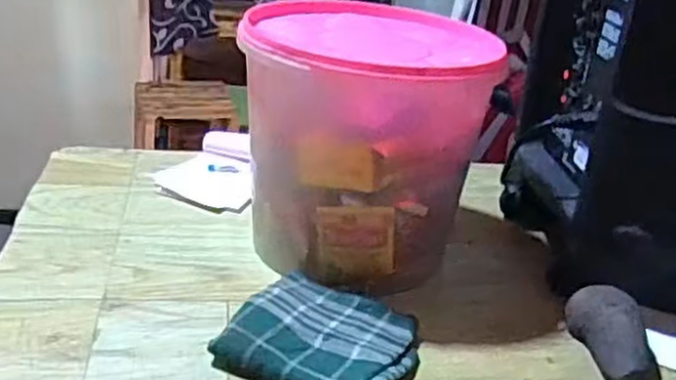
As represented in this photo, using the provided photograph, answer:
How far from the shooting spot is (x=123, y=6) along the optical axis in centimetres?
266.5

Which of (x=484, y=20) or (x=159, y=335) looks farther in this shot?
(x=484, y=20)

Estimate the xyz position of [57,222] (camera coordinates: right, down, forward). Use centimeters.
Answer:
(-30.3, 3.5, 79.9)

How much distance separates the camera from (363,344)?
621 mm

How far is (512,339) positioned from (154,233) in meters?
0.389

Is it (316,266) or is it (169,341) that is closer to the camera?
(169,341)

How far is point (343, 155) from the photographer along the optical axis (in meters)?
0.686

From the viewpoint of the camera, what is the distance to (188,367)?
0.603 m

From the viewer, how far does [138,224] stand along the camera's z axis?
814 millimetres

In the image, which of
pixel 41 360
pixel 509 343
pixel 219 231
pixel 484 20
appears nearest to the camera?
pixel 41 360

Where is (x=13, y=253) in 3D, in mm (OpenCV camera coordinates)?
(-319, 62, 727)

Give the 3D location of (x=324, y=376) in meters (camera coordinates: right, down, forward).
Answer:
(-0.011, 0.147, 0.578)

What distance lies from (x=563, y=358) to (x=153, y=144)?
6.187ft

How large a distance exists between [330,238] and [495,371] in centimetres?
19.4

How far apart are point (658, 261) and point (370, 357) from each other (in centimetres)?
31.8

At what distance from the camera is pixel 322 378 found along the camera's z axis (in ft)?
1.890

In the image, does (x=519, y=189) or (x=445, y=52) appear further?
(x=519, y=189)

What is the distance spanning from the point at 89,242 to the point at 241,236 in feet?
0.513

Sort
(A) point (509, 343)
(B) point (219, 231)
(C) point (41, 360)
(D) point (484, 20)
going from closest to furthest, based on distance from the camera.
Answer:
(C) point (41, 360)
(A) point (509, 343)
(B) point (219, 231)
(D) point (484, 20)

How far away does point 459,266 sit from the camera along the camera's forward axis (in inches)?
31.50

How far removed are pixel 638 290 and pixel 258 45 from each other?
17.38 inches

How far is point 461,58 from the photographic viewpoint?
70.8cm

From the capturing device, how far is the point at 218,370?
60.1 cm
